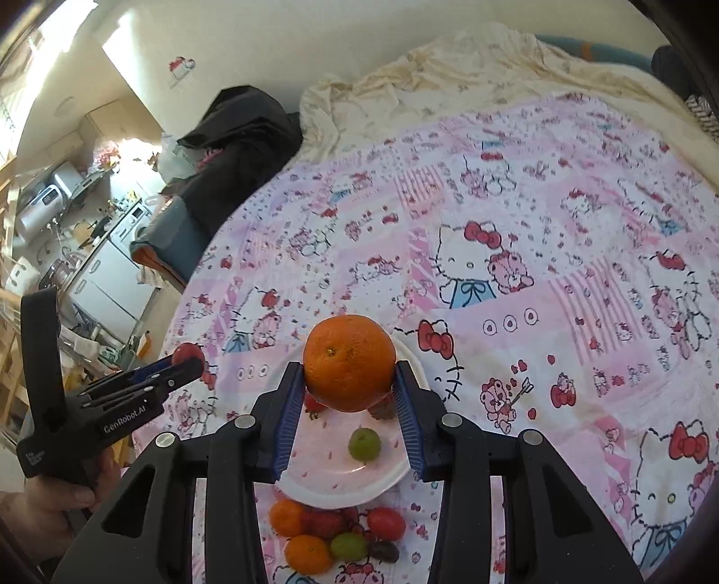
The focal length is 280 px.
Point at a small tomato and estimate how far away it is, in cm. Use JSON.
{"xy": [386, 523], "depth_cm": 17.2}
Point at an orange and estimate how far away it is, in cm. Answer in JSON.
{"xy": [349, 361], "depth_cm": 11.3}
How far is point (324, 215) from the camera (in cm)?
52.5
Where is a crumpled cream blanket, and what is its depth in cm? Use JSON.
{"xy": [472, 76], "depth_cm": 76.2}
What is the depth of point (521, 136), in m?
0.42
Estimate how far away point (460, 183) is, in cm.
39.9
